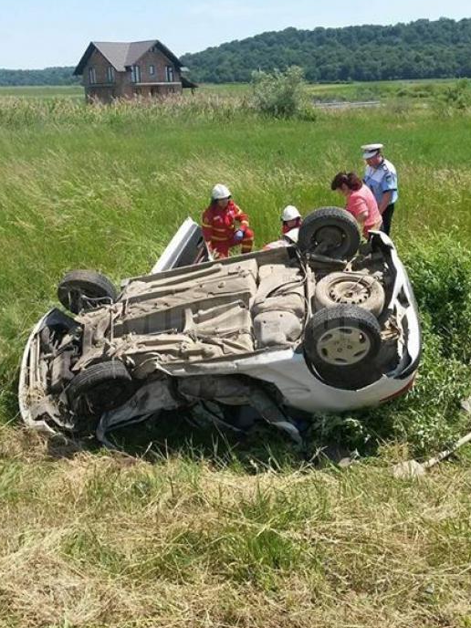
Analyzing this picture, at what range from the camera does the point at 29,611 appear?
2.81 m

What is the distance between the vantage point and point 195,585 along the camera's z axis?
2.96 metres

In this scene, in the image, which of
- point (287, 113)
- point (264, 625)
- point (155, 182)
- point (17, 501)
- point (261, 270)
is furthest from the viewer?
point (287, 113)

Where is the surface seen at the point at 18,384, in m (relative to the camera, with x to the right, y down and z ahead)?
(-1.92, 0.63, 5.95)

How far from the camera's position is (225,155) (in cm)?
1519

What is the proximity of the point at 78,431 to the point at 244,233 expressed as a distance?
303cm

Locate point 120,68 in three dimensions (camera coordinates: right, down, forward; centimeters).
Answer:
(-916, -1960, 5343)

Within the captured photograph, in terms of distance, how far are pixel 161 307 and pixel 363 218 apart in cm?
276

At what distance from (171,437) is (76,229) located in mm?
4860

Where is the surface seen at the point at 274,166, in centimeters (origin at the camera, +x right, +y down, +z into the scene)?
(79, -302, 1372)

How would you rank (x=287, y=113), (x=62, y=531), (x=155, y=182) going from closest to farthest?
1. (x=62, y=531)
2. (x=155, y=182)
3. (x=287, y=113)

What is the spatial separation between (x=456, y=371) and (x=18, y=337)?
417cm

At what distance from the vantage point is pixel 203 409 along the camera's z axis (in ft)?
17.4

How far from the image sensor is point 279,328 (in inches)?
192

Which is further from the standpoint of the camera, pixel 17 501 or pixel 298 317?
pixel 298 317

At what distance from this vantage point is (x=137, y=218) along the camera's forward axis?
32.5 feet

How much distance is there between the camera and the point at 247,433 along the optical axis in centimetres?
529

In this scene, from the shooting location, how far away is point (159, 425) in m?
5.53

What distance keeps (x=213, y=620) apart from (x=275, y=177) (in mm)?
9848

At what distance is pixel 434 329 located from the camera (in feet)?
21.1

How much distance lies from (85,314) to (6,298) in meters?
2.26

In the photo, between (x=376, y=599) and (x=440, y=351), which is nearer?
(x=376, y=599)

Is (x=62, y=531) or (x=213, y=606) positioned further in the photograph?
(x=62, y=531)
